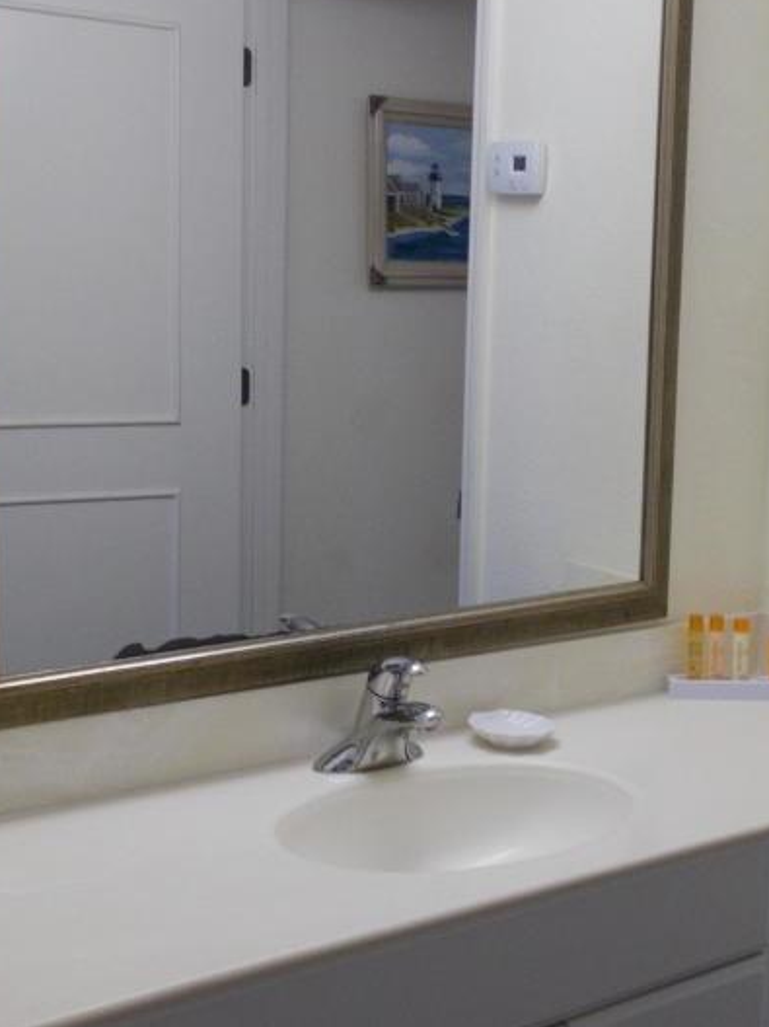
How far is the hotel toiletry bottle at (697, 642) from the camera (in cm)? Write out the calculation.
Endpoints: (694, 612), (697, 679)
Physical size ≈ 10.6 cm
Size in the image = sqrt((697 - 694)^2 + (679 - 612)^2) = 67 px
Focal length ≈ 1500 px
Distance = focal length * physical size / size in the image = 1500 * 10.6 / 67 = 237.3 cm
